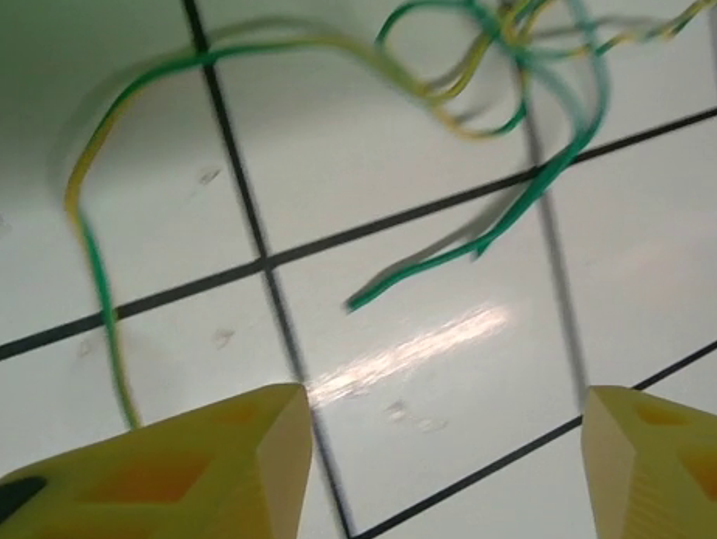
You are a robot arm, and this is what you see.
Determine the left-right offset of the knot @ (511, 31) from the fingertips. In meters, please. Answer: Right by 0.023 m.
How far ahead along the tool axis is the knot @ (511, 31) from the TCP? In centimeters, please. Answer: 14.5 cm.
